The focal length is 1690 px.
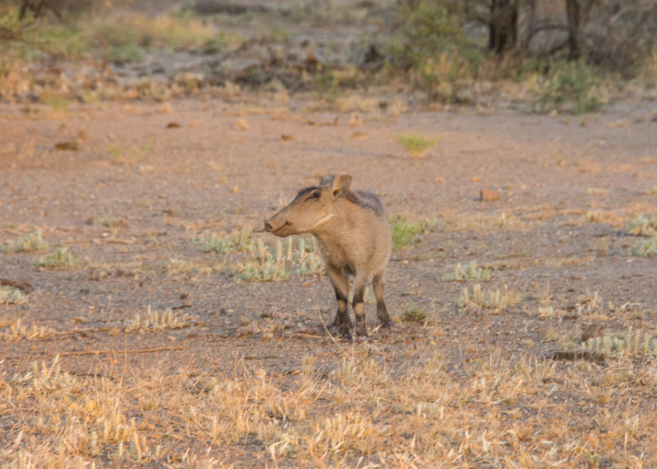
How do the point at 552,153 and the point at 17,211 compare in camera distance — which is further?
the point at 552,153

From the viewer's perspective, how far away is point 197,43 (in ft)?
172

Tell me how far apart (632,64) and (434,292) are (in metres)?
29.0

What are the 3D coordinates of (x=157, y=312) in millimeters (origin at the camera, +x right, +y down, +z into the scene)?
(-1209, 554, 11977)

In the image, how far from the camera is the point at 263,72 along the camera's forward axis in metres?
40.3

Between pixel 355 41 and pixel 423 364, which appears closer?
pixel 423 364

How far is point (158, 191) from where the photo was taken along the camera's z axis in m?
22.5

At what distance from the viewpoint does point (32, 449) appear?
726 centimetres

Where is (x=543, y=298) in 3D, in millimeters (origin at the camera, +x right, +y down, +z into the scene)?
(1584, 469, 12500)

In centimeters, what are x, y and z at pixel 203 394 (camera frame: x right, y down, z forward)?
(-64, 82, 868)

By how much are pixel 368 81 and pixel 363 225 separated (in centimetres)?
2958

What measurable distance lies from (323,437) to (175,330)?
4.02 metres

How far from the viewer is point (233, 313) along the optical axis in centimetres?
1241

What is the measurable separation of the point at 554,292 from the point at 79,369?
469 centimetres

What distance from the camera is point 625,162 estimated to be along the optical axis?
25.6m

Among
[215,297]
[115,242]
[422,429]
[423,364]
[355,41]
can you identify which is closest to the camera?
[422,429]

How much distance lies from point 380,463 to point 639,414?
5.12ft

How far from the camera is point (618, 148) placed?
27.7 metres

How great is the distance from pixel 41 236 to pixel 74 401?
9.30 metres

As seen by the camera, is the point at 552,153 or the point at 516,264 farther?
the point at 552,153

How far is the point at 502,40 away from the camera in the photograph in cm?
4244

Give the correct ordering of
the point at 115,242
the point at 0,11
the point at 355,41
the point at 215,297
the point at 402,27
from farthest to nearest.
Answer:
1. the point at 355,41
2. the point at 402,27
3. the point at 0,11
4. the point at 115,242
5. the point at 215,297

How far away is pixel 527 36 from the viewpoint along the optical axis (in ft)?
138
